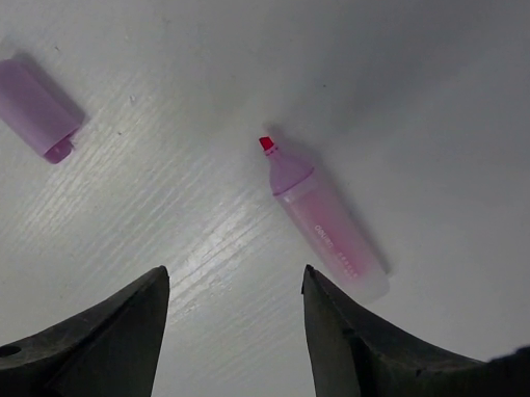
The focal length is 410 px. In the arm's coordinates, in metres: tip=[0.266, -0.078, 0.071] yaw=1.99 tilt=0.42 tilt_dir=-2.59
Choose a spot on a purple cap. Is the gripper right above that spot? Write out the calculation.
Purple cap: at (5, 86)
Going straight down, the gripper lands at: (247, 207)
Error right in the image: about -0.100 m
Error up in the image: about 0.061 m
Image right, in the arm's axes = (cos(yaw), sin(yaw)) = (cos(1.99), sin(1.99)) = (-0.407, 0.913)
Image up, in the arm's axes = (-sin(yaw), cos(yaw)) = (-0.913, -0.407)
Move = error right * image right + error up * image up = -0.100 * (-0.407, 0.913) + 0.061 * (-0.913, -0.407) = (-0.015, -0.116) m
Target = tip + move = (0.266, -0.078) + (-0.015, -0.116) = (0.251, -0.194) m
Distance to move = sqrt((-0.015)^2 + (-0.116)^2) = 0.117 m
Lined up (within 0.02 m)? 0.117 >= 0.02, so no
